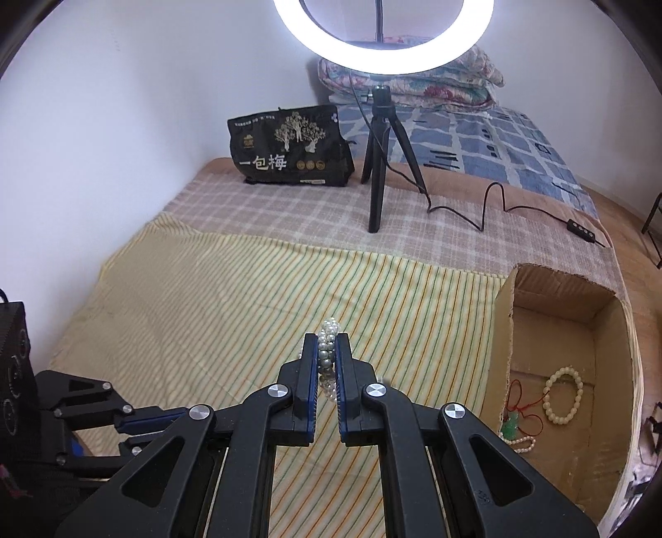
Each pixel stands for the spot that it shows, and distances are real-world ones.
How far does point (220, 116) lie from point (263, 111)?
19.9cm

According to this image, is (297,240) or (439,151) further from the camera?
(439,151)

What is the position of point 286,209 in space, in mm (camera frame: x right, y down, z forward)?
(-65, -109, 412)

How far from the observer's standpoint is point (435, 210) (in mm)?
357

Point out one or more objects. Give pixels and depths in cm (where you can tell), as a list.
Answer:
- cream bead bracelet (563, 395)
- open cardboard box (507, 331): 16.5 cm
- pearl strand (522, 445)
- green pendant (511, 428): 15.0 cm
- ring light tripod (379, 166)
- black bag (290, 147): 41.2 cm

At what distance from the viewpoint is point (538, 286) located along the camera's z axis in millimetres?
197

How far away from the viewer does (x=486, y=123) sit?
679mm

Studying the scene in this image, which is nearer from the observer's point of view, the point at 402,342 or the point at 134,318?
the point at 402,342

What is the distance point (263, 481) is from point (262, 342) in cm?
22.1

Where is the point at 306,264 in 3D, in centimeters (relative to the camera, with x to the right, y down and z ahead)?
(-2.5, -1.4, 32.5)

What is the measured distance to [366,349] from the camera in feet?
0.786

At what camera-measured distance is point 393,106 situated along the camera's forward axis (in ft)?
0.899

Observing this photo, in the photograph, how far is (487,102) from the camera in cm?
65.8

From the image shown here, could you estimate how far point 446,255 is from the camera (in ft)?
0.983

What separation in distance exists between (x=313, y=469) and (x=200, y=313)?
22.8 centimetres

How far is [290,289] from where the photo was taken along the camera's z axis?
0.299 metres

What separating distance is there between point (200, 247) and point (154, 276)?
0.097 m

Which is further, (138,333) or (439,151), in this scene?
(439,151)
